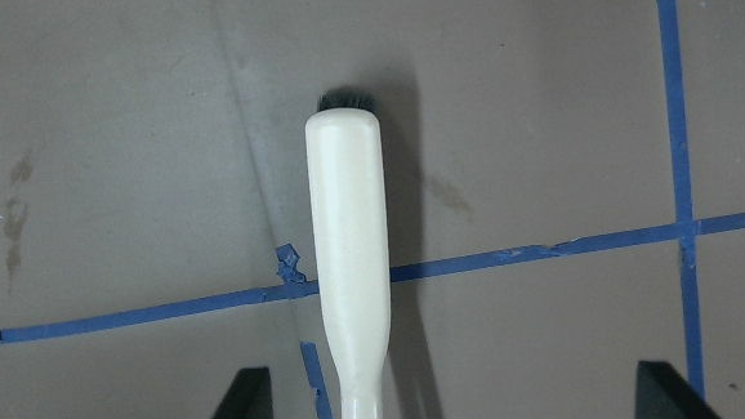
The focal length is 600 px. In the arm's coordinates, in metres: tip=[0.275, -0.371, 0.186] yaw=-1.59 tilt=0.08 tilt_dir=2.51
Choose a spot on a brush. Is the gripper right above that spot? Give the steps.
Brush: at (343, 143)
Where the gripper would land: (440, 200)
Error right in the picture: about -0.048 m
Error up in the picture: about 0.043 m
Picture right, in the arm's axes = (cos(yaw), sin(yaw)) = (cos(-1.59), sin(-1.59)) = (-0.019, -1.000)
Picture up, in the arm's axes = (-sin(yaw), cos(yaw)) = (1.000, -0.019)
Move = error right * picture right + error up * picture up = -0.048 * (-0.019, -1.000) + 0.043 * (1.000, -0.019) = (0.044, 0.047) m
Target = tip + move = (0.275, -0.371) + (0.044, 0.047) = (0.319, -0.324) m
Distance to move = sqrt(0.044^2 + 0.047^2) = 0.064 m
Lined up (within 0.02 m)? 0.064 >= 0.02, so no
